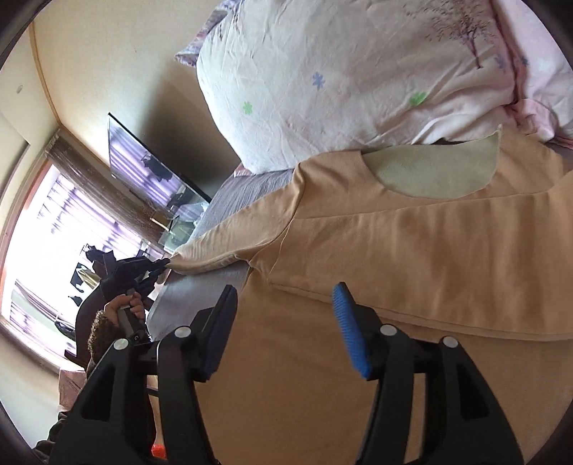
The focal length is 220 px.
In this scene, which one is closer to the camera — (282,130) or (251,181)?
(282,130)

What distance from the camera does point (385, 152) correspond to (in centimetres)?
19.5

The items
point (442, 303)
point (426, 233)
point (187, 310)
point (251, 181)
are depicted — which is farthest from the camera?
point (251, 181)

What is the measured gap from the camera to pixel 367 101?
0.523ft

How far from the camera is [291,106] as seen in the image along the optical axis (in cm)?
20.2

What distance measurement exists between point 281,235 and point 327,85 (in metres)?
0.16

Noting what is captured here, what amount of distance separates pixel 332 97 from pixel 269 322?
0.21 metres

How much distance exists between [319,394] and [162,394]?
0.12 meters

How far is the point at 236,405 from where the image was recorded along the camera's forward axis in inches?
6.01

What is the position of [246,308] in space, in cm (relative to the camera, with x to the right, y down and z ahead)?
(-4.1, 7.8, 21.6)

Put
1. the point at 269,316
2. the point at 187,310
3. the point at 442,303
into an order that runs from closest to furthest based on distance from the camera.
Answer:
the point at 442,303, the point at 269,316, the point at 187,310

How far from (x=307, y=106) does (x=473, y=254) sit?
195mm

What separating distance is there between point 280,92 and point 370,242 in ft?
0.56

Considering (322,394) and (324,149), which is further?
(324,149)

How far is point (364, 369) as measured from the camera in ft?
0.21

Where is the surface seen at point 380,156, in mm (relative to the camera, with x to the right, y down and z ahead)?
(94, -76, 198)

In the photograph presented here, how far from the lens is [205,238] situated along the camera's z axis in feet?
1.23

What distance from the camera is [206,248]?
0.35 metres

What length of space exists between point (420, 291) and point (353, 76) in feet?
0.58

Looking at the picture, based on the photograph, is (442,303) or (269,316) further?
(269,316)

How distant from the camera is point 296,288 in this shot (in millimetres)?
190

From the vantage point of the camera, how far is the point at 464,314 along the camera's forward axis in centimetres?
9.7

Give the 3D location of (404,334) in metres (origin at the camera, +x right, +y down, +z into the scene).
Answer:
(0.045, 0.039, 0.069)
